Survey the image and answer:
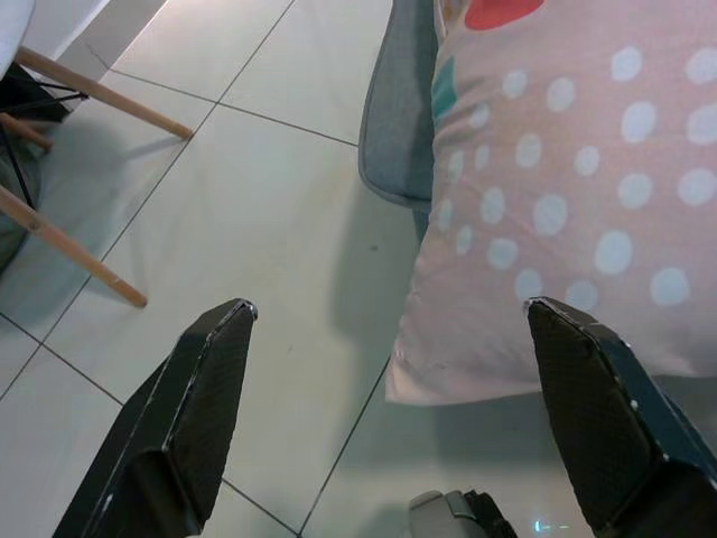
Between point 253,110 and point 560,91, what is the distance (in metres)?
0.874

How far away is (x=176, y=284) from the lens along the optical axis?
0.849 metres

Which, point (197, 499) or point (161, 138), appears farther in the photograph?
point (161, 138)

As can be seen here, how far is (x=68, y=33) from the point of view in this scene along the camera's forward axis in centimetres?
111.6

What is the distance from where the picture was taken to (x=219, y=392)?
86 mm

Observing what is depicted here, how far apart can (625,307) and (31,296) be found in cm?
106.1

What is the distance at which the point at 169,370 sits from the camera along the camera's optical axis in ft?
0.255

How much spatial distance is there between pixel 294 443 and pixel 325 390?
0.287 feet

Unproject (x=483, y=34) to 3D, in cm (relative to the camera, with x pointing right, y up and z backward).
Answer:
(7.5, 14.1, -27.8)

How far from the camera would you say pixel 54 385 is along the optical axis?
0.832m

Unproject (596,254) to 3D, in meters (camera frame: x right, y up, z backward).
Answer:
(0.113, 0.005, -0.218)

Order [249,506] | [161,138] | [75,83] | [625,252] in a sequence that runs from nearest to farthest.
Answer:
[625,252] < [249,506] < [75,83] < [161,138]

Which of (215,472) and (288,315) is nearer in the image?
(215,472)

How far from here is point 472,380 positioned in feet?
0.893

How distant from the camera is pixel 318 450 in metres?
0.657

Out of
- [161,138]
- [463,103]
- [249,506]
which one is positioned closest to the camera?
[463,103]

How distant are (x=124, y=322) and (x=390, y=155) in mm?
707

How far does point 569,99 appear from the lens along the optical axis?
0.760 feet

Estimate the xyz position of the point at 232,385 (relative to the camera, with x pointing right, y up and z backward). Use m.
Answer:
(-0.027, -0.025, -0.095)

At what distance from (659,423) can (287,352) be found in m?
0.697

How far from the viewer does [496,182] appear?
25.1cm

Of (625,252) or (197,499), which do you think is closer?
(197,499)

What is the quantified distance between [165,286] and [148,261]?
2.91 inches
